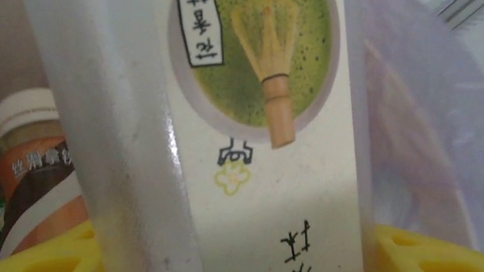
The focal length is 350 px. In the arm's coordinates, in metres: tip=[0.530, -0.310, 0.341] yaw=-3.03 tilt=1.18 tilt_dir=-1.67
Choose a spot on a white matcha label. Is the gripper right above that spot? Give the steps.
White matcha label: at (260, 74)
Where the gripper would land: (250, 241)
Offset right in the image ≈ -0.022 m (as if seen from straight overhead; perspective puts the point's pixel right of the landing spot)
Offset up in the image ≈ 0.010 m
Image right, in the arm's axes = (cos(yaw), sin(yaw)) = (cos(-3.03), sin(-3.03)) = (-0.994, -0.111)
Image up, in the arm's axes = (-sin(yaw), cos(yaw)) = (0.111, -0.994)
Move = offset right × image right + offset up × image up = -0.022 × (-0.994, -0.111) + 0.010 × (0.111, -0.994) = (0.023, -0.007) m
Goal = tip + move = (0.530, -0.310) + (0.023, -0.007) = (0.553, -0.317) m
Length of the move = √(0.023² + (-0.007)²) = 0.024 m
Lined up (within 0.02 m)? 0.024 ≥ 0.02, so no
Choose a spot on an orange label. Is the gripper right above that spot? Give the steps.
Orange label: at (36, 162)
Where the gripper would land: (250, 241)
Offset right in the image ≈ -0.065 m
Offset up in the image ≈ 0.041 m
Image right, in the arm's axes = (cos(yaw), sin(yaw)) = (cos(-3.03), sin(-3.03)) = (-0.994, -0.111)
Image up, in the arm's axes = (-sin(yaw), cos(yaw)) = (0.111, -0.994)
Move = offset right × image right + offset up × image up = -0.065 × (-0.994, -0.111) + 0.041 × (0.111, -0.994) = (0.069, -0.034) m
Goal = tip + move = (0.530, -0.310) + (0.069, -0.034) = (0.599, -0.344) m
Length of the move = √(0.069² + (-0.034)²) = 0.077 m
Lined up (within 0.02 m)? 0.077 ≥ 0.02, so no
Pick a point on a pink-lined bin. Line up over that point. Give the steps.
Pink-lined bin: at (428, 126)
Where the gripper would land: (250, 241)
Offset right in the image ≈ 0.112 m
Offset up in the image ≈ 0.078 m
Image right, in the arm's axes = (cos(yaw), sin(yaw)) = (cos(-3.03), sin(-3.03)) = (-0.994, -0.111)
Image up, in the arm's axes = (-sin(yaw), cos(yaw)) = (0.111, -0.994)
Move = offset right × image right + offset up × image up = 0.112 × (-0.994, -0.111) + 0.078 × (0.111, -0.994) = (-0.103, -0.090) m
Goal = tip + move = (0.530, -0.310) + (-0.103, -0.090) = (0.427, -0.400) m
Length of the move = √((-0.103)² + (-0.090)²) = 0.137 m
Already lined up (within 0.02 m)? 0.137 ≥ 0.02, so no
